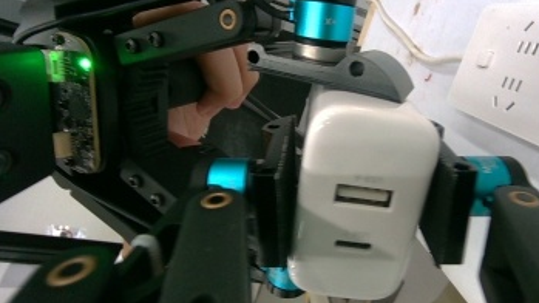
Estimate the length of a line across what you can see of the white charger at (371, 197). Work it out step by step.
Physical size: about 2.2 cm
Edge pixels: (298, 188), (422, 204)
Apparent size = sqrt((422 - 298)^2 + (204 - 188)^2) = 125 px
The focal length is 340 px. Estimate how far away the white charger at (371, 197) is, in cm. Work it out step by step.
Distance = focal length * physical size / apparent size = 340 * 2.2 / 125 = 6.0 cm
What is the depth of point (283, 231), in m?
0.088
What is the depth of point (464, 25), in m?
0.335
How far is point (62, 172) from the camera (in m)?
0.104
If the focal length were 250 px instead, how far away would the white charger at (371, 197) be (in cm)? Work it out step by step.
Distance = focal length * physical size / apparent size = 250 * 2.2 / 125 = 4.4 cm
